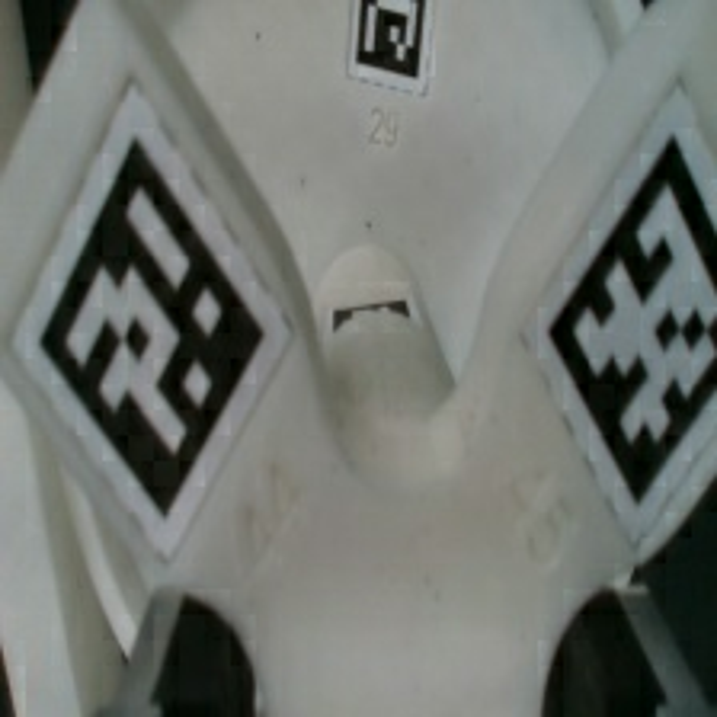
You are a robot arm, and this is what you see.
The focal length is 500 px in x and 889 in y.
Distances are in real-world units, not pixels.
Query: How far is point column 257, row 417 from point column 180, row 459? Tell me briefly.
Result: Close to 1.0 cm.
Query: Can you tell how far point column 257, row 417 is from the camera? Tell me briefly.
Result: Point column 257, row 417 sits about 6.4 cm away.
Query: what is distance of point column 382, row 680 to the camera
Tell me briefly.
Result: About 7.4 cm from the camera.
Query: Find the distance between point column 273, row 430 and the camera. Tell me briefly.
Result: About 6.5 cm.
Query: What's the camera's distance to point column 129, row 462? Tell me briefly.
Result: About 6.3 cm.
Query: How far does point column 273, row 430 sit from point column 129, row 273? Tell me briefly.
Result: Roughly 2.0 cm.
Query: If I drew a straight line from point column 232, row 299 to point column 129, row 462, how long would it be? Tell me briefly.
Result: They're about 1.8 cm apart.
